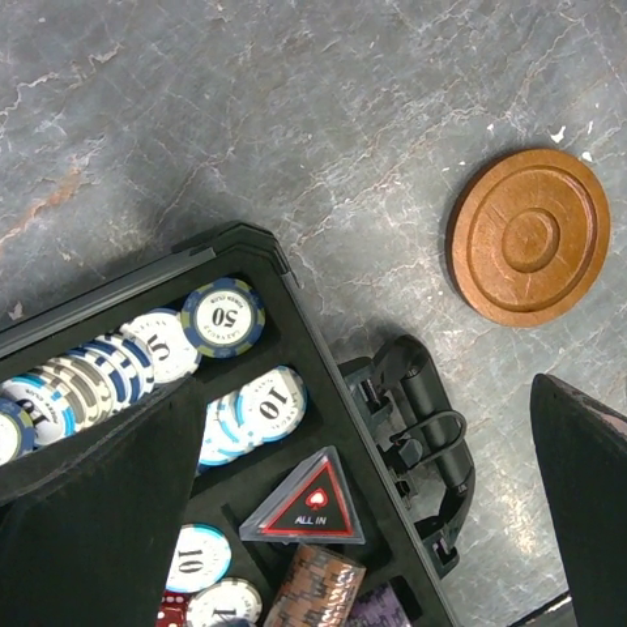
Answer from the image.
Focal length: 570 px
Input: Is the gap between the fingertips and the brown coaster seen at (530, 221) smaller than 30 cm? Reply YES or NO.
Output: YES
